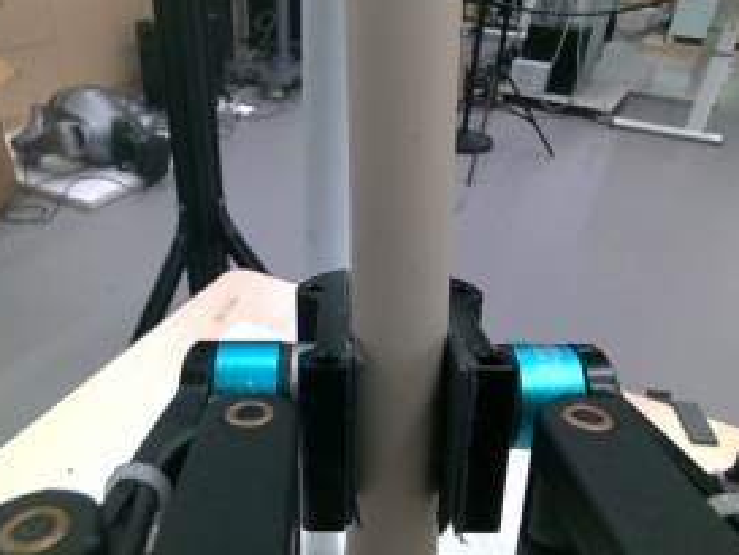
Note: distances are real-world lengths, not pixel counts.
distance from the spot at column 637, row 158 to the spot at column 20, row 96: 2.82 metres.
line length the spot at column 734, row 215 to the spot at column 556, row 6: 1.82 metres.
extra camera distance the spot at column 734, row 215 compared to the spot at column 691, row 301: 0.57 metres.
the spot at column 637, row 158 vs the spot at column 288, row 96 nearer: The spot at column 637, row 158.
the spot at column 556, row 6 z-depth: 3.58 metres.
